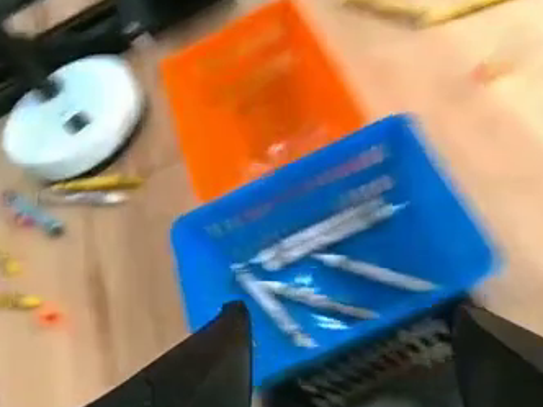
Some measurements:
Question: What does the blue basket at column 429, row 244 measure across?
Answer: I'd say 15.1 cm.

Question: The blue basket at column 429, row 244 — depth?
Answer: Around 31.7 cm.

